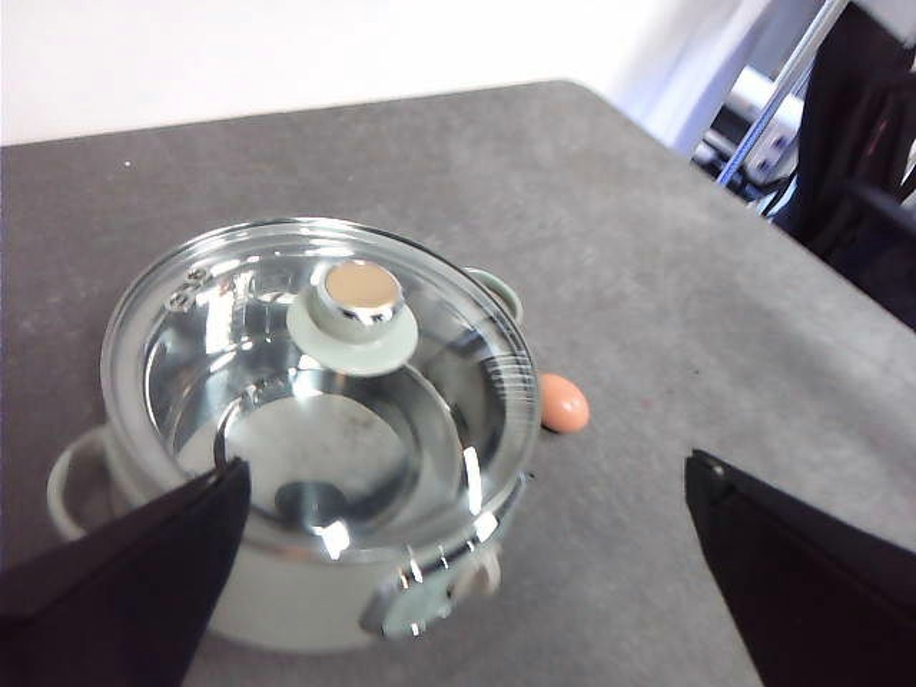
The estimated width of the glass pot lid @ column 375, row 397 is 23.8 centimeters.
